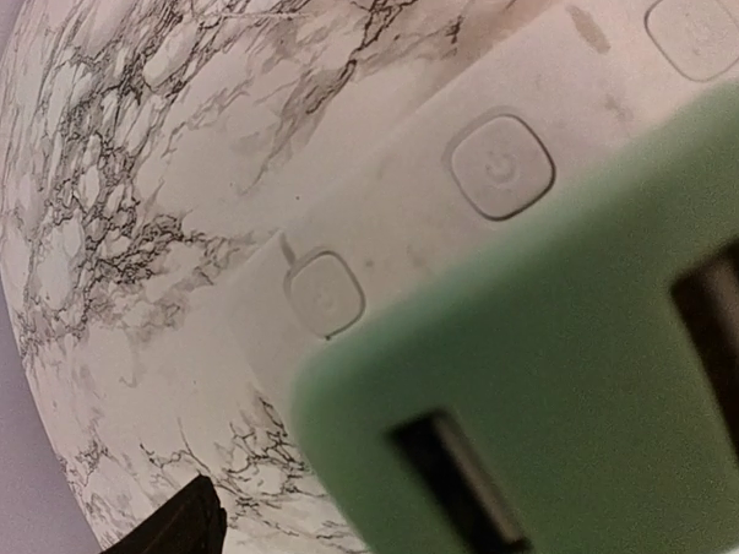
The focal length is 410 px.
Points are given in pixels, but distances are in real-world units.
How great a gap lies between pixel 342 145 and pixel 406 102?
22mm

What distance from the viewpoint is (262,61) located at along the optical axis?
12.1 cm

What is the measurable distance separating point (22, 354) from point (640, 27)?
1.670 feet

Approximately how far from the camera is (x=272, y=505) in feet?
0.48

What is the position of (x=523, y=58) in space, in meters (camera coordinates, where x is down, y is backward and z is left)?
(-0.052, -0.084, -0.036)

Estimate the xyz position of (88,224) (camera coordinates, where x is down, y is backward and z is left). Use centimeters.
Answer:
(-3.0, -19.2, 15.5)

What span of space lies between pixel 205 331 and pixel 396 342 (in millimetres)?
82

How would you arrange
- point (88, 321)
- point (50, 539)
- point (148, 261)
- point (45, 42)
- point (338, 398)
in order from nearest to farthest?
1. point (338, 398)
2. point (148, 261)
3. point (88, 321)
4. point (45, 42)
5. point (50, 539)

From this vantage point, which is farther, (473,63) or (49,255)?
(49,255)

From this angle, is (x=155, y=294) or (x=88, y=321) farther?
(x=88, y=321)

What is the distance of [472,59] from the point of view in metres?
0.09

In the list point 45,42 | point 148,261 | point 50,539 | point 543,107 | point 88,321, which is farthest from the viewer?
point 50,539

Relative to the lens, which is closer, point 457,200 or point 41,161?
point 457,200

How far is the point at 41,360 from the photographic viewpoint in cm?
28.0

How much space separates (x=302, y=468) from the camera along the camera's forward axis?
0.13 meters

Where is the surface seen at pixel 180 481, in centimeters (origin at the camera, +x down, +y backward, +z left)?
(10.4, -17.9, 9.7)

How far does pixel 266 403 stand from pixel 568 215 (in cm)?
11.3

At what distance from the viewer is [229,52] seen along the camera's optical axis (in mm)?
127

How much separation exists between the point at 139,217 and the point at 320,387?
11.4 cm

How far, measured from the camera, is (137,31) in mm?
156

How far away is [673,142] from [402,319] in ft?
0.26

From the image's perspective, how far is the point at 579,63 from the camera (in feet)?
0.26

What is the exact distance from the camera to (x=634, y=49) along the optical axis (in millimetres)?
71
